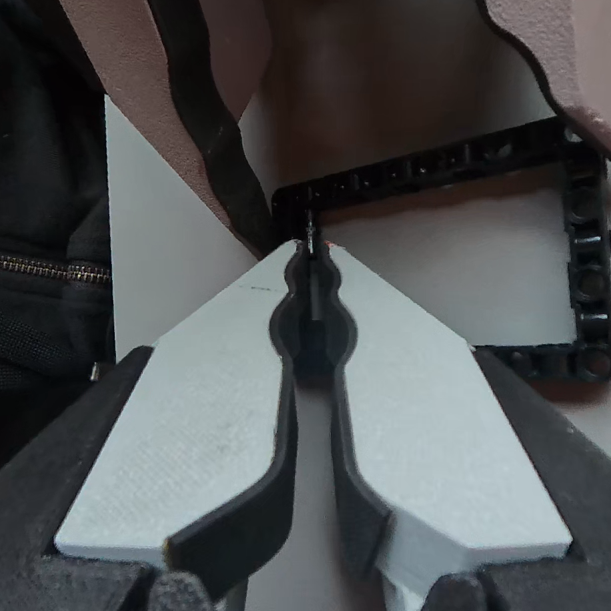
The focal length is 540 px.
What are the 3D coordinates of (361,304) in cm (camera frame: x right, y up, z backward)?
(1.2, 0.1, -10.8)

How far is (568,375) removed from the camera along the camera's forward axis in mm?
115

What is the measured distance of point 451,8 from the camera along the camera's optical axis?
0.451 feet

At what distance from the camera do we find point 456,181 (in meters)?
0.13

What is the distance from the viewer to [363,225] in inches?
5.98

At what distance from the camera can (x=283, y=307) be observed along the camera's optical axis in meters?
0.11

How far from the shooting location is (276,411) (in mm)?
83

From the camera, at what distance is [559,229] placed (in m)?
0.12

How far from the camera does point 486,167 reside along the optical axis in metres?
0.12

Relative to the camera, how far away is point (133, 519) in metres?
0.07
